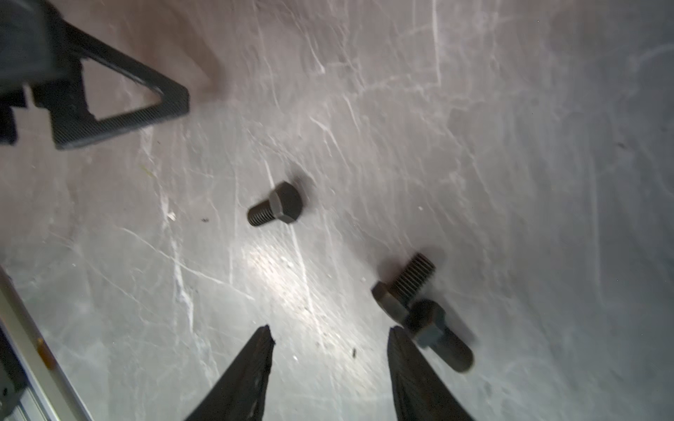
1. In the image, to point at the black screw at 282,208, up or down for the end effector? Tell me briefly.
Needs to go up.
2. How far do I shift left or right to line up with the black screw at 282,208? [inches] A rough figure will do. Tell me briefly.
For the black screw at 282,208: 1 in left.
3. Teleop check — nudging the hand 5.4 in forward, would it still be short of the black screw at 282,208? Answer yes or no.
No.
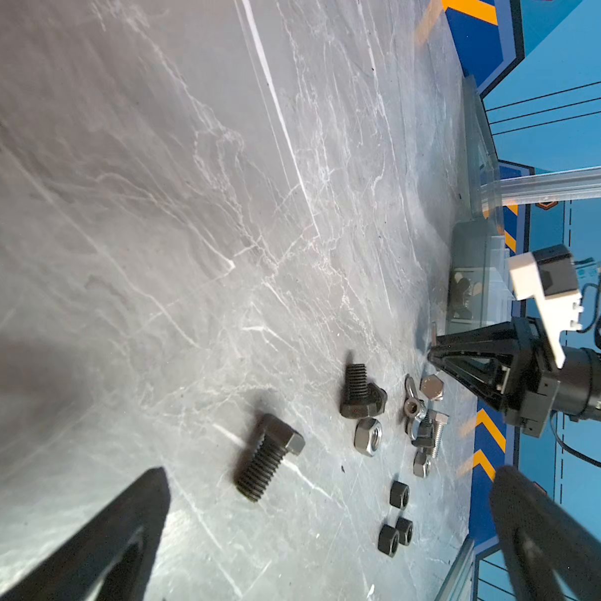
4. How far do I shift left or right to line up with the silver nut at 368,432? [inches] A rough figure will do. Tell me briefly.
For the silver nut at 368,432: 1 in right.
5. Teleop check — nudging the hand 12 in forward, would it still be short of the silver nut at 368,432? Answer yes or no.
No.
